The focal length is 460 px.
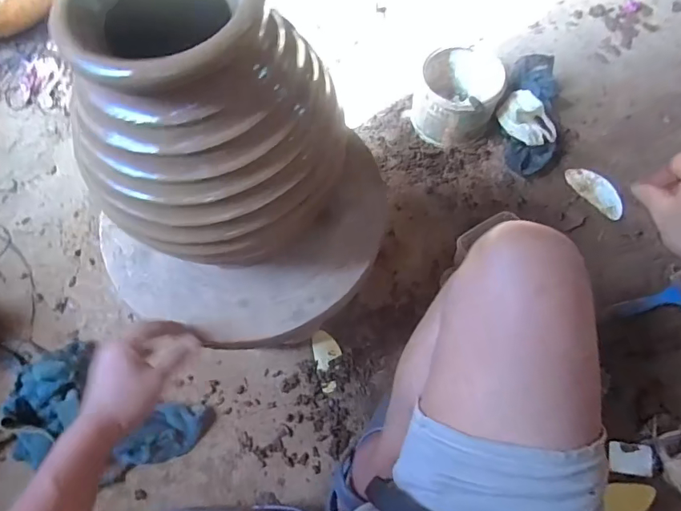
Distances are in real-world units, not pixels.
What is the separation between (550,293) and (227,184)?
327 mm

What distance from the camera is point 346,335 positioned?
847mm

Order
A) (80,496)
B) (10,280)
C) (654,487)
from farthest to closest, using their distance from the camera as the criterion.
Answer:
(10,280), (654,487), (80,496)

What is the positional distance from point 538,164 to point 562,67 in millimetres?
360

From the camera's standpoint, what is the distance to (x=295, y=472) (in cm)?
75.4

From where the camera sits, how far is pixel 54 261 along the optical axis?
923 mm

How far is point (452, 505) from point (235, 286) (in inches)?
14.05

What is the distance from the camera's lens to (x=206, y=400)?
79.7cm

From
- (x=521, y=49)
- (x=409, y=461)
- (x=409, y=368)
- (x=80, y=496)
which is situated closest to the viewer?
(x=80, y=496)

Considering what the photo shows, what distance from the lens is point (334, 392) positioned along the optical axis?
2.627ft

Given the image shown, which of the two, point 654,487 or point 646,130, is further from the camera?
point 646,130

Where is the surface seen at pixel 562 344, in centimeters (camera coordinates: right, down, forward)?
(21.4, 8.5, 44.1)

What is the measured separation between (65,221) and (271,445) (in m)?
0.631

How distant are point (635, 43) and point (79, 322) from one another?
1.406 m

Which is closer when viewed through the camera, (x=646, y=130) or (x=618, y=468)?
(x=618, y=468)

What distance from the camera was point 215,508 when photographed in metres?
0.720

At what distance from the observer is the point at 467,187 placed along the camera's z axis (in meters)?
0.966

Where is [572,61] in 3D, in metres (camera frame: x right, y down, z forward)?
(0.567, -0.475, 1.121)

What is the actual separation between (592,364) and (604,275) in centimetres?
52.0

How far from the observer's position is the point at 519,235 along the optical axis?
444mm

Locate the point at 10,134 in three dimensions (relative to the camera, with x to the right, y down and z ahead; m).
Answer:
(-0.766, -0.280, 1.066)

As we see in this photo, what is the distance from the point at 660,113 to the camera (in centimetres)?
104.4
